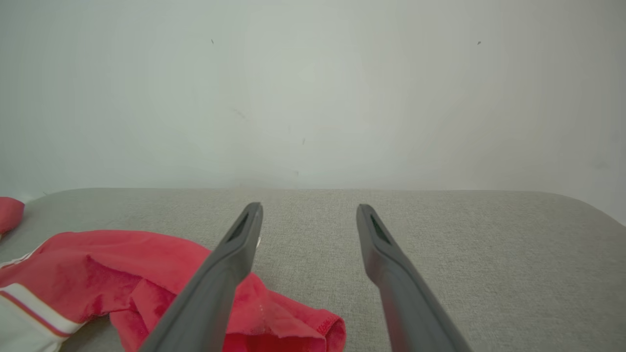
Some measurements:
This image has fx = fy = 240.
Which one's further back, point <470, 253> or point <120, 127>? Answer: point <120, 127>
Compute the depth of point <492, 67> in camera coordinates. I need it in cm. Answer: 48 centimetres
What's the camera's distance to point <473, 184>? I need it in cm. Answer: 61 centimetres
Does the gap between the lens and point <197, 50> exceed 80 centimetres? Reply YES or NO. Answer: NO
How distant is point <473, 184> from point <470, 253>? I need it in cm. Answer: 45 centimetres
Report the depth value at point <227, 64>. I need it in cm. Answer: 56 centimetres
